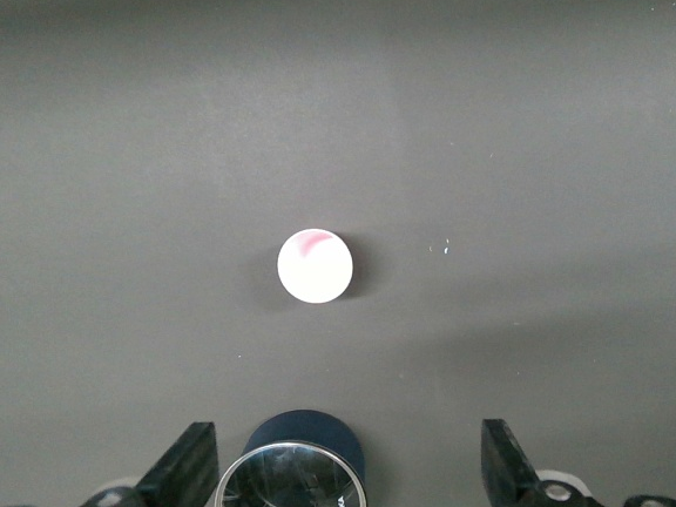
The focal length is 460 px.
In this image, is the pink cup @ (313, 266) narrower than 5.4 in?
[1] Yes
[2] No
[1]
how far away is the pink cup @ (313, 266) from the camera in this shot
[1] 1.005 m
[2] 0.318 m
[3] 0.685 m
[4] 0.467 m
[4]
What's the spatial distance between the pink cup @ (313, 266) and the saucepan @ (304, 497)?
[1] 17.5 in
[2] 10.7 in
[2]
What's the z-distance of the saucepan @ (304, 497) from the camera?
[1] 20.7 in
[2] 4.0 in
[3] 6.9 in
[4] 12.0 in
[1]
